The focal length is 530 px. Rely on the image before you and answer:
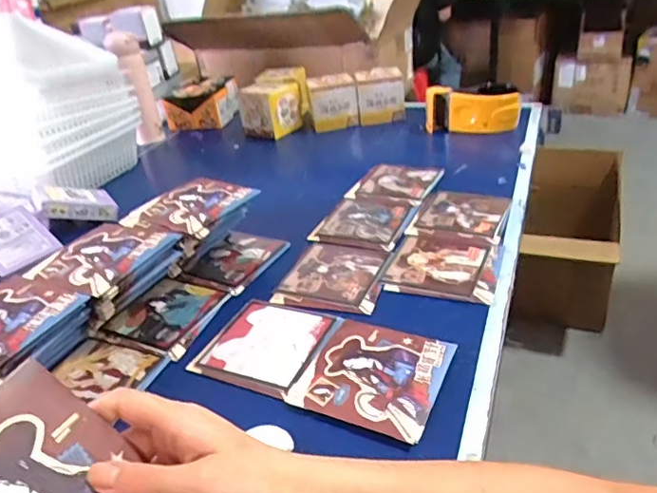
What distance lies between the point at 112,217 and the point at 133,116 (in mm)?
265

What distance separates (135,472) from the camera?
279 millimetres

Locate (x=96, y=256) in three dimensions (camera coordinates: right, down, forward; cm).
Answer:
(-25.3, 1.1, 58.1)

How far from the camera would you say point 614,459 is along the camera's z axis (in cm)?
129.0

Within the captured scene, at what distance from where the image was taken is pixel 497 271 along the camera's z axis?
1.982 feet

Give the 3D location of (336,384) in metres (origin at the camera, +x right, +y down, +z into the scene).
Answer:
(0.007, 0.123, 0.471)

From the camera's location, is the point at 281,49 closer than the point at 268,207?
No

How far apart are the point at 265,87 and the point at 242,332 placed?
2.178 ft

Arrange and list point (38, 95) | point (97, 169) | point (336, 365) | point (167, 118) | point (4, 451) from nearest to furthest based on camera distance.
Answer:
point (4, 451), point (336, 365), point (38, 95), point (97, 169), point (167, 118)

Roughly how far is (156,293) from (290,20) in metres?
0.86

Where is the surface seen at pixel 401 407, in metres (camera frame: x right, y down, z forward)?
(0.060, 0.133, 0.436)

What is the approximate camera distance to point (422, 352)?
0.49 metres

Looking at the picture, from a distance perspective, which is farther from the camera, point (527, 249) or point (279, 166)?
point (527, 249)

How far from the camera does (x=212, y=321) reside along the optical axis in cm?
58.0

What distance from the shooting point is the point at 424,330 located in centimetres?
52.4

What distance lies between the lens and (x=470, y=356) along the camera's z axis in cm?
48.8

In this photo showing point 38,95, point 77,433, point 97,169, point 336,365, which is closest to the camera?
point 77,433

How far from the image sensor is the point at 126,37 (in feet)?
3.56

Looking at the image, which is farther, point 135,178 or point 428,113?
point 135,178

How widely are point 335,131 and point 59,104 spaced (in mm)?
515

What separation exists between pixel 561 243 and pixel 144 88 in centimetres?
112.6

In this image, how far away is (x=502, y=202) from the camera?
28.96 inches

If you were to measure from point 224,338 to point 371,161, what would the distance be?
0.62 metres
